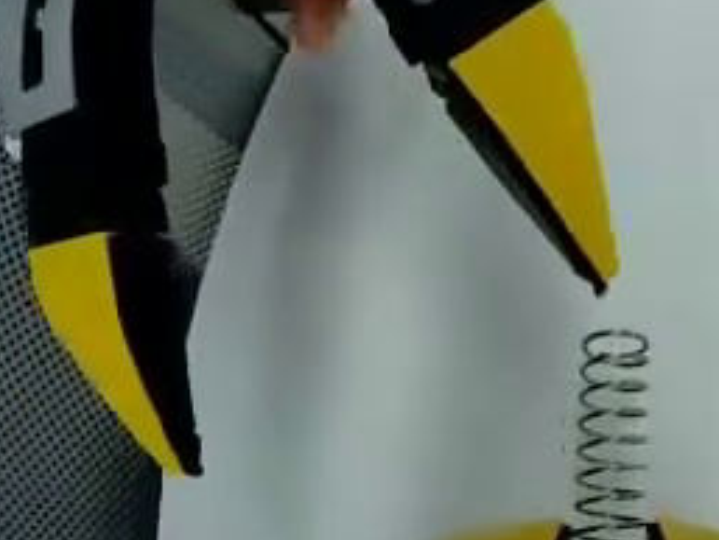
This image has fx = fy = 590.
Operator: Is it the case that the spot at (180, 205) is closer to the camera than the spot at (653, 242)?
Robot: No.
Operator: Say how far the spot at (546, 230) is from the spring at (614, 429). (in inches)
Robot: 3.2 inches.
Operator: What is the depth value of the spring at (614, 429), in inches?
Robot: 5.9 inches.
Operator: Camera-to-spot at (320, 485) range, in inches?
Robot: 7.0 inches.
